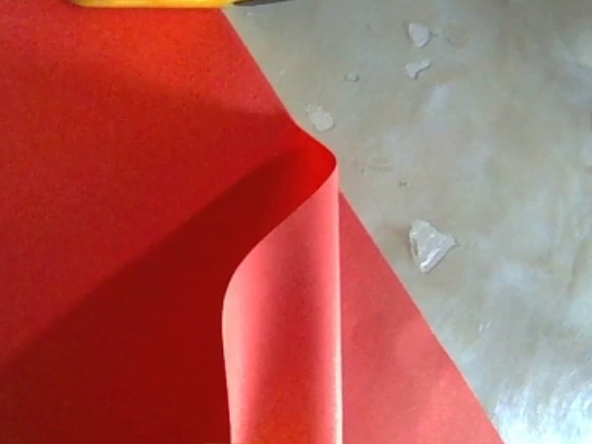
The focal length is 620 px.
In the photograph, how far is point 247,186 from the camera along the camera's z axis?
0.126 m

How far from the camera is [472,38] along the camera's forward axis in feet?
0.617

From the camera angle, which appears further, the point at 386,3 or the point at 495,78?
the point at 495,78

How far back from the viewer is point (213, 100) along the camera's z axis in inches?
4.98

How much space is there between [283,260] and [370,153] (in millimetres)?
44

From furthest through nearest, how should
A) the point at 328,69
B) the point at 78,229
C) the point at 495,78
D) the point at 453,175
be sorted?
the point at 495,78, the point at 453,175, the point at 328,69, the point at 78,229

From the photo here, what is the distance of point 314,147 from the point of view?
0.140 meters

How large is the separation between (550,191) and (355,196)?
83mm

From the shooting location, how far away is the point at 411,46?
170 mm

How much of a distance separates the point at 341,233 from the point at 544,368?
81 millimetres

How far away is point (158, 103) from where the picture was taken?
0.118 metres

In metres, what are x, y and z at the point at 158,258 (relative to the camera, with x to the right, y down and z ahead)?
(-0.025, 0.007, 0.110)

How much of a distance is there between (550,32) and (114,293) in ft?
0.587

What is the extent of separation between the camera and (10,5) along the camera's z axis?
103mm

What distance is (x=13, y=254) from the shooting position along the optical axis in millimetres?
95

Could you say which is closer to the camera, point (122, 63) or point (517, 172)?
point (122, 63)

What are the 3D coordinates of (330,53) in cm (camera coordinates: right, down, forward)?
(0.8, -4.0, 15.0)

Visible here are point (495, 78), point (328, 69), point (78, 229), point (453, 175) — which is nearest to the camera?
point (78, 229)

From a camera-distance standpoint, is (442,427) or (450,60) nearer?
(442,427)

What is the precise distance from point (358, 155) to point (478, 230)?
45mm

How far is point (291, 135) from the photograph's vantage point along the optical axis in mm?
137

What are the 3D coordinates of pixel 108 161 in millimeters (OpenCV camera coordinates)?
(-34, -11, 109)

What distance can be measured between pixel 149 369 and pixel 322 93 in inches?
3.00
